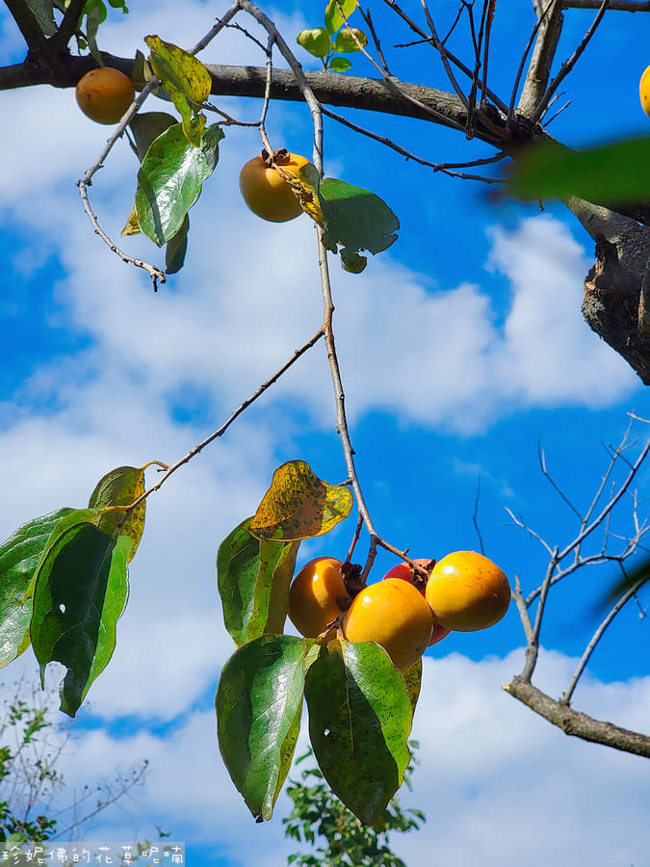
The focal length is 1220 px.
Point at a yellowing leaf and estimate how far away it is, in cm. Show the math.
Location: (182, 83)
Endpoints: (159, 37), (200, 142)
Size in pixels = sqrt((200 - 159)**2 + (142 - 37)**2) = 113 px
Actual size ~ 8.8 cm
Distance from the camera = focal length * actual size / size in pixels = 1220 * 8.8 / 113 = 95.0 cm
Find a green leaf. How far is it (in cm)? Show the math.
Location: (80, 606)
Endpoints: (65, 712), (91, 523)
Size in pixels = sqrt((91 - 65)**2 + (712 - 523)**2) = 191 px
Actual size ~ 13.2 cm
Distance from the camera = focal length * actual size / size in pixels = 1220 * 13.2 / 191 = 84.3 cm
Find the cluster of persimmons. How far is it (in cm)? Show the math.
Location: (401, 603)
Endpoints: (289, 609), (508, 597)
Size in pixels = sqrt((508 - 289)**2 + (609 - 597)**2) = 219 px
Actual size ~ 14.0 cm
Distance from the camera = focal length * actual size / size in pixels = 1220 * 14.0 / 219 = 78.0 cm
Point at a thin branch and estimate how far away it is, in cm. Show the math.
Location: (229, 419)
Endpoints: (129, 510), (324, 330)
Size in pixels = sqrt((324 - 129)**2 + (510 - 330)**2) = 265 px
Actual size ~ 18.6 cm
Distance from the camera = focal length * actual size / size in pixels = 1220 * 18.6 / 265 = 85.6 cm
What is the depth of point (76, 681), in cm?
82.9
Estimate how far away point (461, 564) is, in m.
0.777
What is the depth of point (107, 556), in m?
0.872
